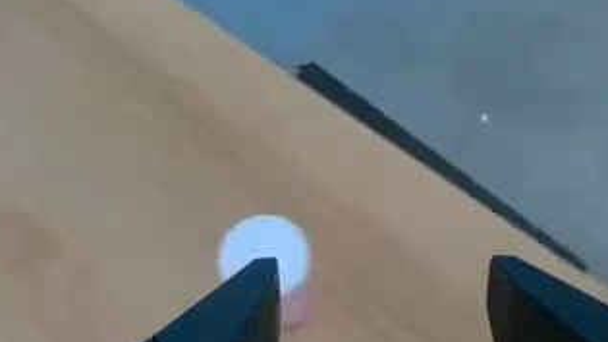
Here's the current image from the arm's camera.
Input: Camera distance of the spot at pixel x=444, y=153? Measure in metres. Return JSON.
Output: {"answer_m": 1.332}
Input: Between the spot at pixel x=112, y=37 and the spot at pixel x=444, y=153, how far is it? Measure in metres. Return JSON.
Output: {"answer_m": 1.106}
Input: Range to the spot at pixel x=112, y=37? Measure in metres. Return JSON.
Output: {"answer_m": 0.299}
